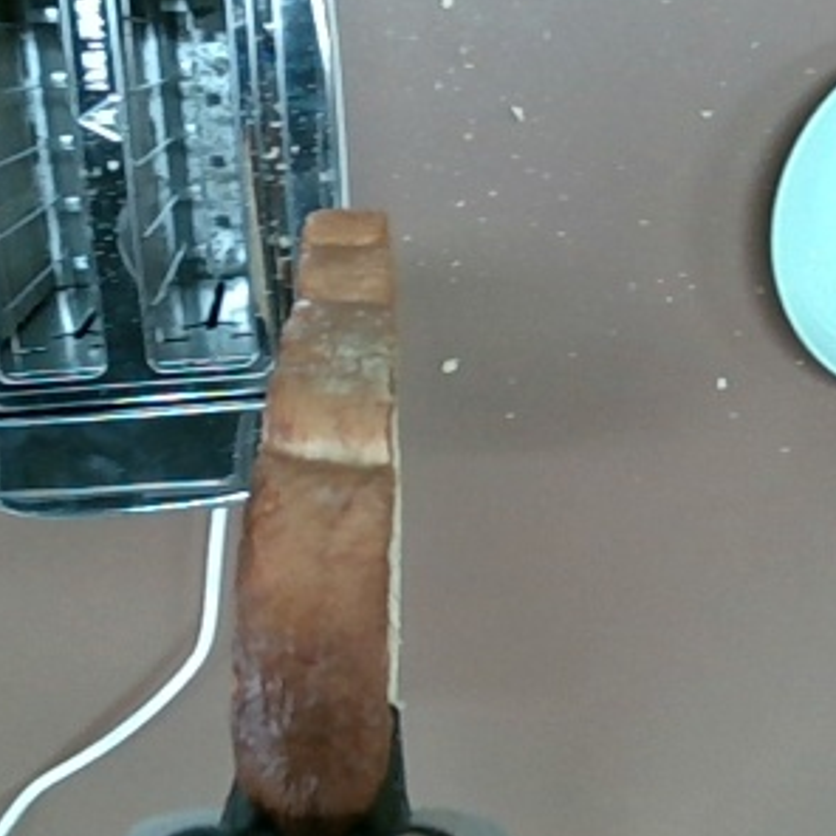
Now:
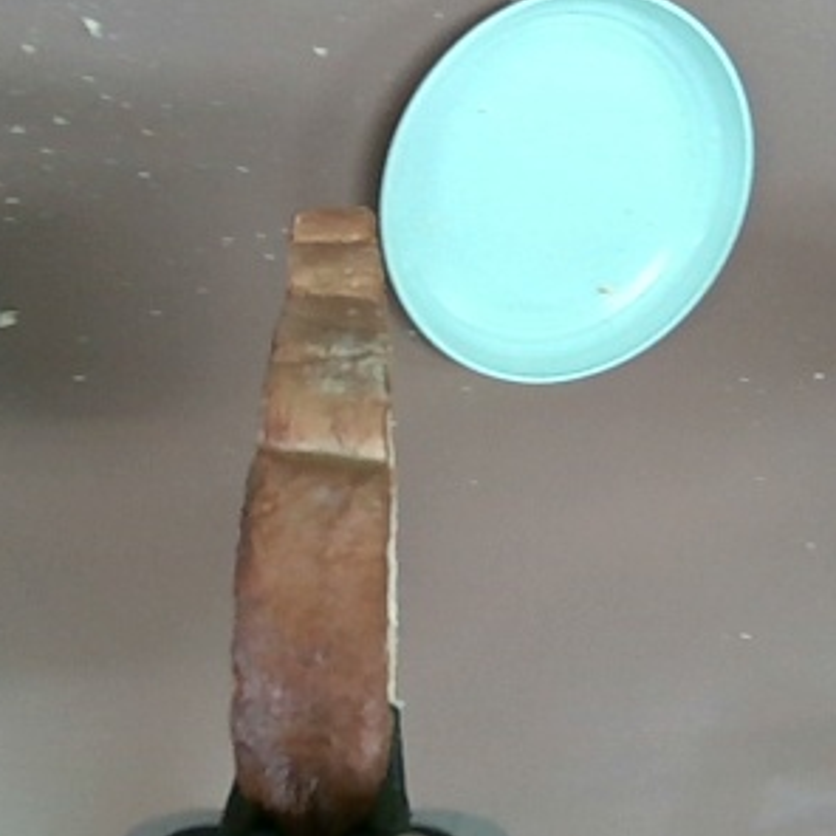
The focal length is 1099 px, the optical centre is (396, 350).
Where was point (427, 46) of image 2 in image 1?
[802, 99]
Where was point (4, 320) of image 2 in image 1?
[449, 366]
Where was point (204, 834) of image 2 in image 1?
on the gripper
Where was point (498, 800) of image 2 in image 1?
out of view
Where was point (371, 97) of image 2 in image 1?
[753, 149]
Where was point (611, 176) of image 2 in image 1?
out of view
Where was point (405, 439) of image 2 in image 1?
[799, 464]
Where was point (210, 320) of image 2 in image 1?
[619, 358]
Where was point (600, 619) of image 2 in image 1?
out of view
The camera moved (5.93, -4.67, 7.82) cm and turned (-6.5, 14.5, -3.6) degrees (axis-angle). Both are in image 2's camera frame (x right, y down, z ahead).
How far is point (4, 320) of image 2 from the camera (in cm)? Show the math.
Same point in image 1: (449, 366)
Lens distortion: small
Without the rotation = (449, 366) rotated by (6.5, -14.5, 3.6) degrees = (170, 234)
Parallax in x = 170 - 4 = 166 px
Pixels from centre = 170 - 396 = -226 px
Depth = (focal length * move right - pixels from centre * move ahead) / parallax = (1099 * 5.93 - (-226) * 7.82) / 166 = (6517.07 - (-1767.32)) / 166 = 8284.39 / 166 = 49.9 cm
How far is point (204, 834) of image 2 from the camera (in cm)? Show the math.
Same point in image 1: it moves with the camera, so can't triangulate
Depth: about 11.9 cm
